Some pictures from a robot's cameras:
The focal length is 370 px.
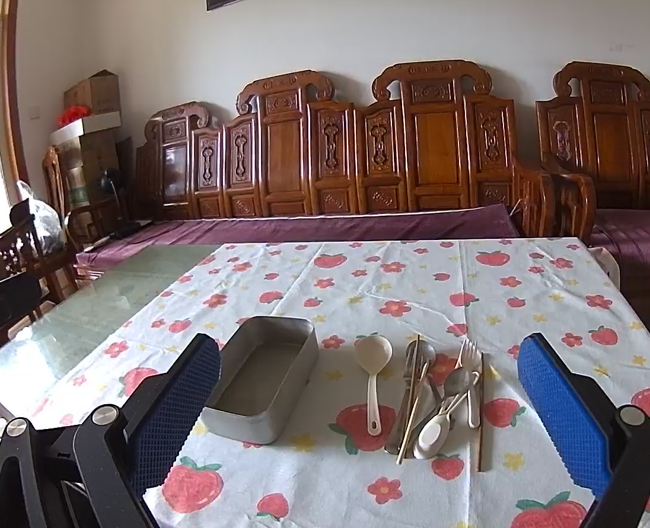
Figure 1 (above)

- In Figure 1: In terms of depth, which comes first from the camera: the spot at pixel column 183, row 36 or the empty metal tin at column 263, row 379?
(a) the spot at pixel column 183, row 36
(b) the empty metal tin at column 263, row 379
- (b) the empty metal tin at column 263, row 379
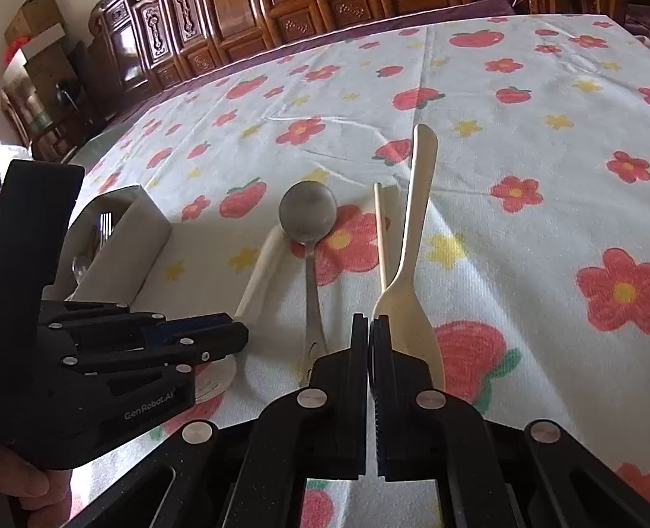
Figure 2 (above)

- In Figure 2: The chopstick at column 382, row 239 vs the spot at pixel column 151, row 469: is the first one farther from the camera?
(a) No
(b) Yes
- (b) Yes
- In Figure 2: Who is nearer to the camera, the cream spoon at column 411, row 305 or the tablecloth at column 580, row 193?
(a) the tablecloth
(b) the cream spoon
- (b) the cream spoon
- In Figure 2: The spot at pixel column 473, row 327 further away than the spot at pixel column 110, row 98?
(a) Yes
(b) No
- (b) No
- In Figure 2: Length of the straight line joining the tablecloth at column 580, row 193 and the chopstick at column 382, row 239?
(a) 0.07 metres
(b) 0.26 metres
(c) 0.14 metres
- (c) 0.14 metres
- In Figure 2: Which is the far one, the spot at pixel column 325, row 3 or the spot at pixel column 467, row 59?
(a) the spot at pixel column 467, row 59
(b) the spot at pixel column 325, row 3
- (b) the spot at pixel column 325, row 3
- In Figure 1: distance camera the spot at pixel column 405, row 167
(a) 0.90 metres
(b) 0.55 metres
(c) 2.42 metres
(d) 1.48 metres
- (d) 1.48 metres
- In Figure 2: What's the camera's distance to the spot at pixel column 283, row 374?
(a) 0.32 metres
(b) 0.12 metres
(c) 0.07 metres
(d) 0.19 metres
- (d) 0.19 metres
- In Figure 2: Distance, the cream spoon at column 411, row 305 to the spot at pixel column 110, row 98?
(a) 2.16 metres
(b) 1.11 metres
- (a) 2.16 metres
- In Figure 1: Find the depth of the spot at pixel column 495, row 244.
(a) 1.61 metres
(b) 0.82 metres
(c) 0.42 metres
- (b) 0.82 metres
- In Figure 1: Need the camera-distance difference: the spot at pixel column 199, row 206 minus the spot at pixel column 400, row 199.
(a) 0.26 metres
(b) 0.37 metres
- (b) 0.37 metres
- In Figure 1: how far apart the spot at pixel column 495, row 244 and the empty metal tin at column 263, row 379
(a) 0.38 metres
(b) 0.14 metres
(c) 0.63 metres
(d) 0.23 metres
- (c) 0.63 metres
